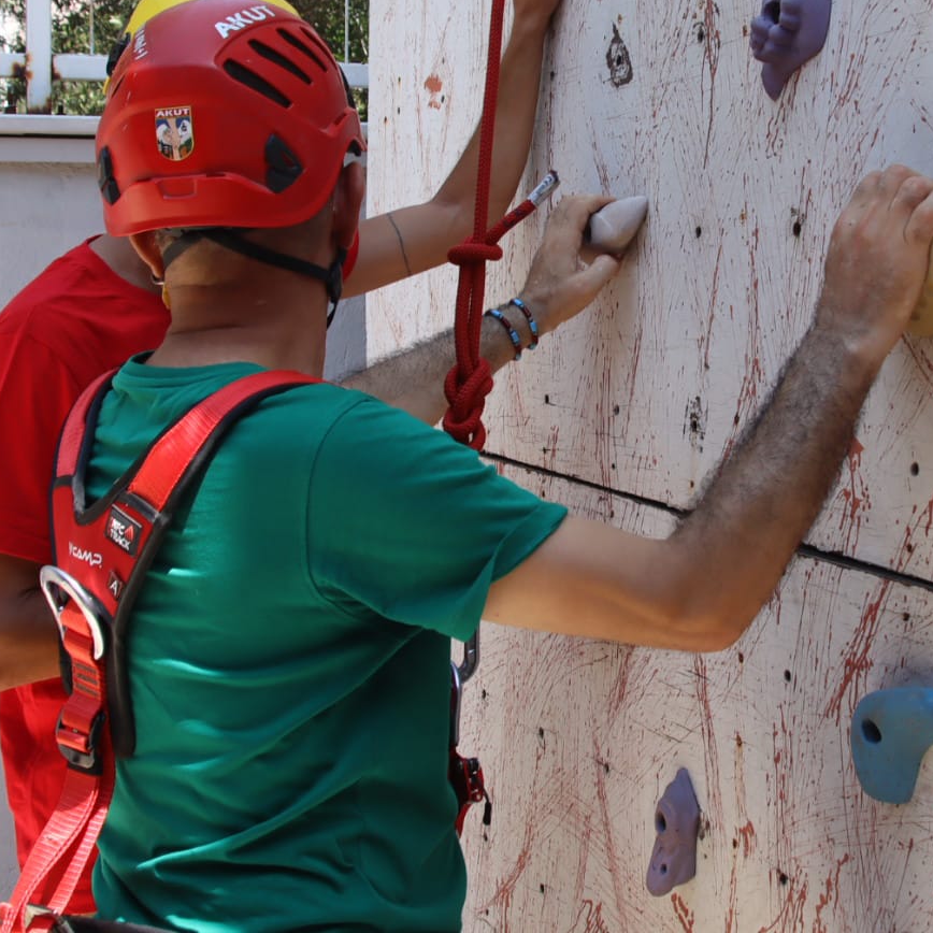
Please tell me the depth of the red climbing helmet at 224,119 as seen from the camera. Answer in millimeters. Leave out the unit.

1850

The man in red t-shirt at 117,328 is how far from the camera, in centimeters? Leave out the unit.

223.8

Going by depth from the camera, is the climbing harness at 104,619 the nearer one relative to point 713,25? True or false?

true

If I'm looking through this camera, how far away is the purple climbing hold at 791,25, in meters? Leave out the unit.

2.013

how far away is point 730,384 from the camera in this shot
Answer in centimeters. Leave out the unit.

214.4

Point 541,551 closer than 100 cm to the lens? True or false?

false

